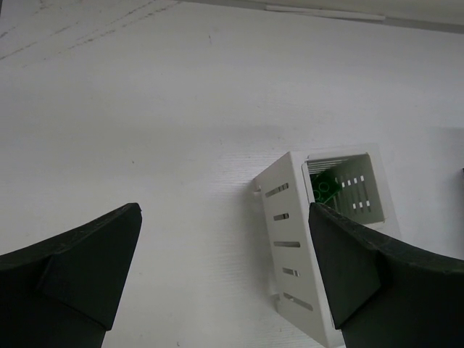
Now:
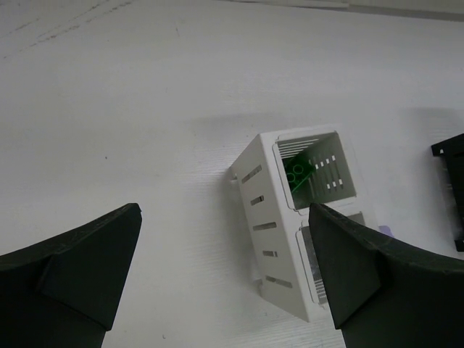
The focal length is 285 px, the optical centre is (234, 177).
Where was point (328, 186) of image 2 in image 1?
[354, 206]
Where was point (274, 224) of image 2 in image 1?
[298, 243]
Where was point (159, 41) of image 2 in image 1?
[192, 48]
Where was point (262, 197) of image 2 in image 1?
[286, 215]
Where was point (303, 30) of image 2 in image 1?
[336, 42]
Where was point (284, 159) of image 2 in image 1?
[311, 177]
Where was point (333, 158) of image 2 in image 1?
[362, 178]
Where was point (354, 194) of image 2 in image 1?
[383, 219]
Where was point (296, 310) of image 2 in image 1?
[314, 333]
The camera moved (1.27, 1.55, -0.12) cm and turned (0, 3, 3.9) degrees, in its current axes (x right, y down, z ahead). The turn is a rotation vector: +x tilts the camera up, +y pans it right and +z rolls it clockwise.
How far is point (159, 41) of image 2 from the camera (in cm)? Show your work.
In image 1: (192, 48)
Lens distortion: small
Without the rotation = (192, 48) rotated by (0, -3, -3.9) degrees = (168, 50)
Shift in x = 168 - 159 = 9 px, too small to triangulate
Depth by eye ~ 43.5 cm
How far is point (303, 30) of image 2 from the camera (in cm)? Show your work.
In image 1: (336, 42)
Lens distortion: small
Without the rotation = (336, 42) rotated by (0, -3, -3.9) degrees = (310, 38)
Shift in y = 38 - 30 = 8 px, too small to triangulate
Depth by eye ~ 50.3 cm
